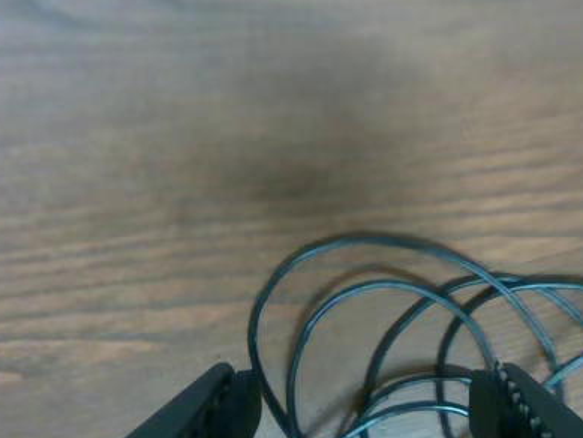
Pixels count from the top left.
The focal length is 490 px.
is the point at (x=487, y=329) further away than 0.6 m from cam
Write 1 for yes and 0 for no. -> 0
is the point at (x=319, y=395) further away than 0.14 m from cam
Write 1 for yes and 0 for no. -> 1
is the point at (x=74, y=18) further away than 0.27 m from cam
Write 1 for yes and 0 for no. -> 1
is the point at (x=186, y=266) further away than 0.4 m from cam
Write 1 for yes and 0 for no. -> 0
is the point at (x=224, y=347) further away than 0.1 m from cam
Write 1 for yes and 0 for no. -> 1
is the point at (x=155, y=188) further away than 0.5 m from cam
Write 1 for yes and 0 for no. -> 0
